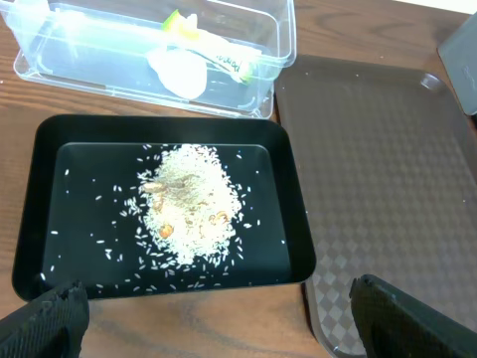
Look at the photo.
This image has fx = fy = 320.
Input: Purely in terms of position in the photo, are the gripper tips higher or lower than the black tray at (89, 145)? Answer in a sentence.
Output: In the photo, the gripper tips appear lower than the black tray at (89, 145).
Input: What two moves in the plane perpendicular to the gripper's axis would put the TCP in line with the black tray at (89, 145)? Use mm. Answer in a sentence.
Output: To center the black tray at (89, 145) on the tool axis, the gripper moves 145 mm to the left and 55 mm down.
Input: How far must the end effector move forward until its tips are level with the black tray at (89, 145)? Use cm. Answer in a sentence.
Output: The fingertips would draw level with the black tray at (89, 145) after a forward move of 27.6 cm.
